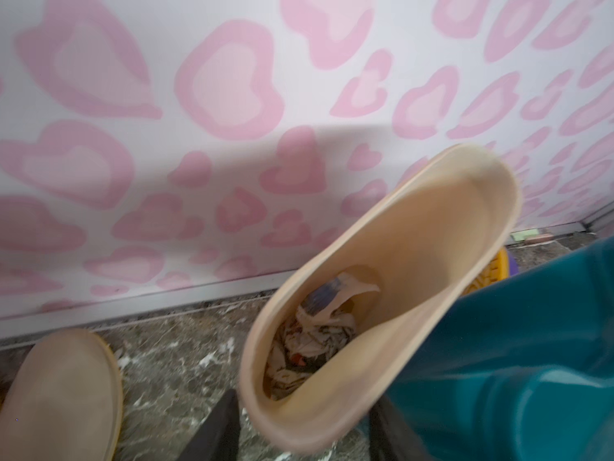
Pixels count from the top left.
Robot self-check: advance 11 cm in gripper direction; still short of the beige boot at pixel (50, 446)? Return a boolean. -> false
Estimate the sideways and vertical offset of the beige boot at pixel (50, 446) from the gripper's line of sight. [centimeters] Answer in a sentence. -> The sideways and vertical offset from the gripper's axis to the beige boot at pixel (50, 446) is 19.7 cm left and 13.9 cm down.
